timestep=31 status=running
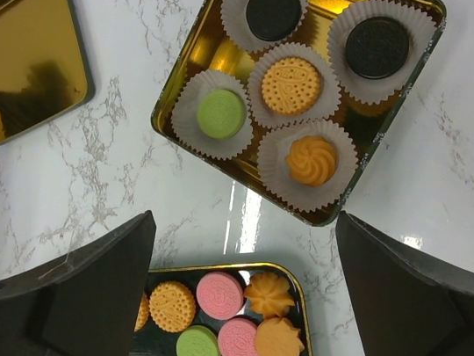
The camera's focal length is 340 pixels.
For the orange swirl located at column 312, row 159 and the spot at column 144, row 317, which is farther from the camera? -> Comparing how far the orange swirl located at column 312, row 159 and the spot at column 144, row 317 are from the camera, the farther is the spot at column 144, row 317.
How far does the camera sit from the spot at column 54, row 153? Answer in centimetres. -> The range from the camera to the spot at column 54, row 153 is 40.5 cm.
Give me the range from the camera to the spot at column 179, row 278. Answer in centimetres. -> The depth of the spot at column 179, row 278 is 33.8 cm.
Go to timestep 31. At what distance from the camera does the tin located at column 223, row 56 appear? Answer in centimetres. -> The tin located at column 223, row 56 sits 30.9 cm from the camera.
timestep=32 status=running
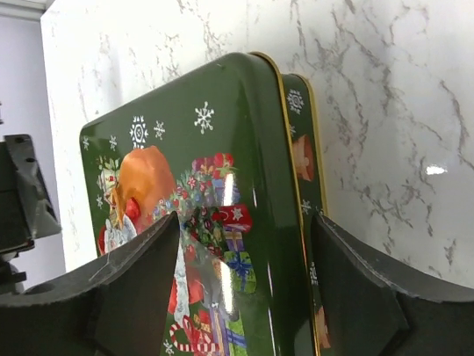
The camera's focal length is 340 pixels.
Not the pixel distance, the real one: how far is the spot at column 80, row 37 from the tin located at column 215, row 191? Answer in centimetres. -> The spot at column 80, row 37 and the tin located at column 215, row 191 are 41.0 cm apart.
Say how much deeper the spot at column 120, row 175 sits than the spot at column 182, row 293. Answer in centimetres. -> The depth of the spot at column 120, row 175 exceeds that of the spot at column 182, row 293 by 3.4 cm.
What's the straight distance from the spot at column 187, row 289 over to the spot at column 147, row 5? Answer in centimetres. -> The spot at column 187, row 289 and the spot at column 147, row 5 are 24.6 cm apart.
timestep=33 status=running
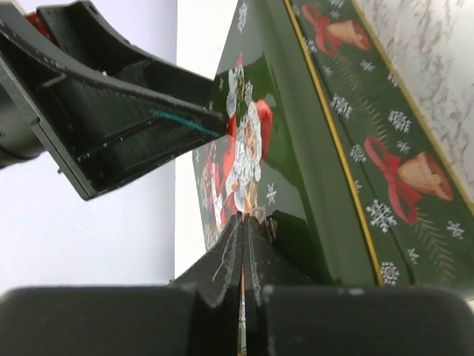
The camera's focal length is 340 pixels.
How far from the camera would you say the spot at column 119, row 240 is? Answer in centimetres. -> The spot at column 119, row 240 appears at a camera distance of 80.8 cm.
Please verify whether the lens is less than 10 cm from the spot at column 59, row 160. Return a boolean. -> false
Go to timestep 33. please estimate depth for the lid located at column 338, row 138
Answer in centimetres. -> From the lens, the lid located at column 338, row 138 is about 12.4 cm away.
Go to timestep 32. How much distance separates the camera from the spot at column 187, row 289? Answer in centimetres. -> From the lens, the spot at column 187, row 289 is about 16.0 cm away.
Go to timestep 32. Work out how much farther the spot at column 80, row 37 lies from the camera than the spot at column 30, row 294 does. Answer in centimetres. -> The range offset of the spot at column 80, row 37 beyond the spot at column 30, row 294 is 37.8 cm.
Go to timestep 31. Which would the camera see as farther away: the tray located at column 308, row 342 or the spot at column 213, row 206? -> Of the tray located at column 308, row 342 and the spot at column 213, row 206, the one with the larger depth is the spot at column 213, row 206.
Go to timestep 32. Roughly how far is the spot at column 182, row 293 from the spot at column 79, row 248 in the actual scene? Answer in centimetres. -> The estimated distance from the spot at column 79, row 248 to the spot at column 182, row 293 is 50.0 cm.
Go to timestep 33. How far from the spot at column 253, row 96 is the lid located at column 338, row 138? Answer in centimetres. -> Between the lid located at column 338, row 138 and the spot at column 253, row 96, the distance is 5.0 cm.
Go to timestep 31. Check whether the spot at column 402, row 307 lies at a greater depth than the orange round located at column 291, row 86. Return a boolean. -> false
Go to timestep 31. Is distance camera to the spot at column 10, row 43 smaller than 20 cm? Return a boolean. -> false
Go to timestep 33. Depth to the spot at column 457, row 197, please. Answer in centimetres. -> Relative to the camera, the spot at column 457, row 197 sits at a depth of 12.6 cm.
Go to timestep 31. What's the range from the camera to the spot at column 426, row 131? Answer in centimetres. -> The distance between the lens and the spot at column 426, row 131 is 26.0 cm.
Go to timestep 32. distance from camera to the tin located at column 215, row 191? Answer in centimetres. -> The camera sees the tin located at column 215, row 191 at a depth of 14.0 cm.
